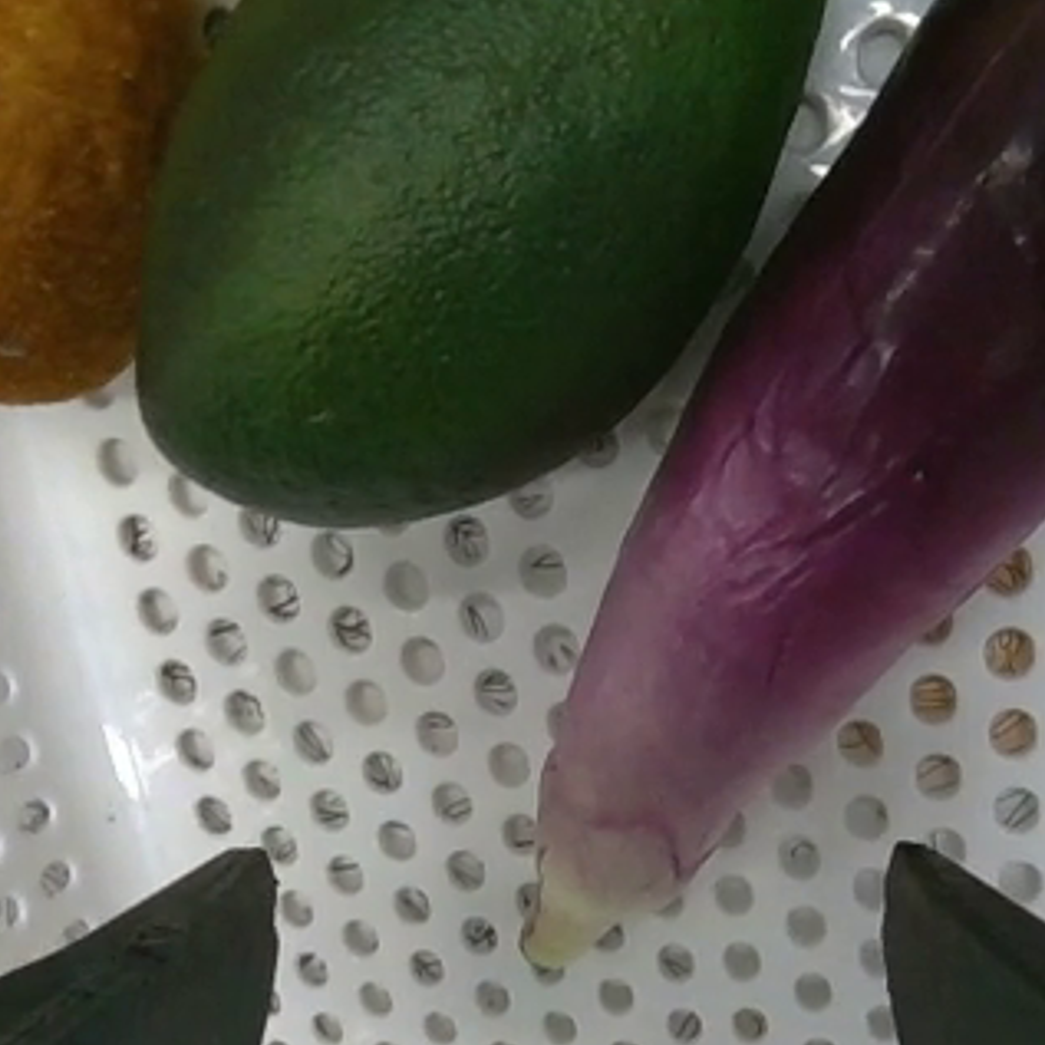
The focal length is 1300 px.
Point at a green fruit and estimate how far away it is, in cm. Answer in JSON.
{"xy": [476, 192], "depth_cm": 11.9}
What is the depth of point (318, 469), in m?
0.135
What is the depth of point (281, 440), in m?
0.132
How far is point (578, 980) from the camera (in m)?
0.213
